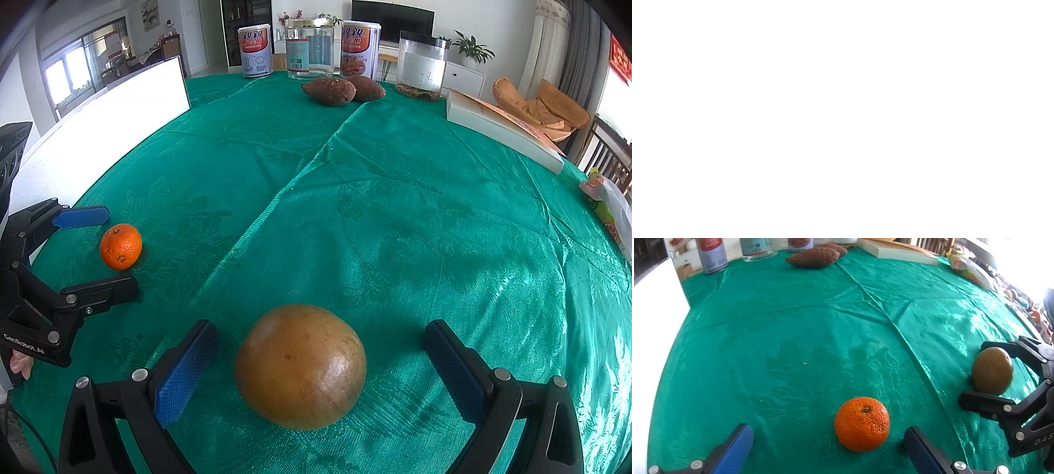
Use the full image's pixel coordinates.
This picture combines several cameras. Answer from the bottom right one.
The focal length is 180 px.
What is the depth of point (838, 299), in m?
0.21
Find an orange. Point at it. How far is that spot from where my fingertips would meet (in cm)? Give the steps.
Where the fingertips would meet: at (828, 422), depth ≈ 13.1 cm
Orange: at (861, 424), depth ≈ 9.2 cm
Forward = object depth - fingertip depth = 9.2 - 13.1 = -3.9 cm
Right of the fingertips ≈ 1.8 cm
Down from the fingertips ≈ -0.9 cm
Distance = √(forward² + right² + down²) = √((-3.9)² + 1.8² + (-0.9)²) = 4.4 cm
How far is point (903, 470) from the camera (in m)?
0.10
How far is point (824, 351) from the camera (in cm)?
15.7
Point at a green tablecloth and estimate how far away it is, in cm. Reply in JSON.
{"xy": [801, 322], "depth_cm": 18.1}
